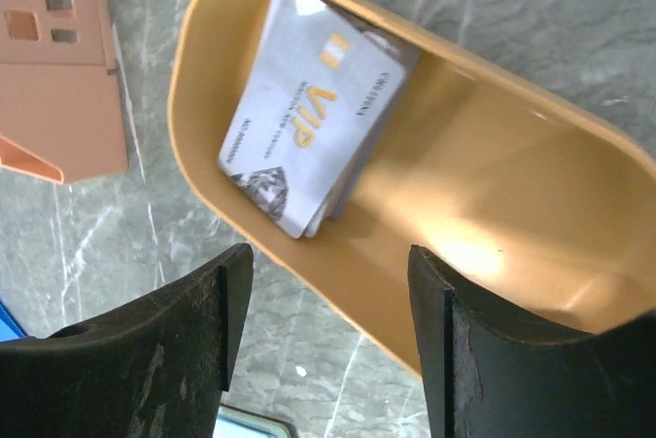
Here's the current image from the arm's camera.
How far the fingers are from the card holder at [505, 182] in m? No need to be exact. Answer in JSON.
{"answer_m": 0.07}
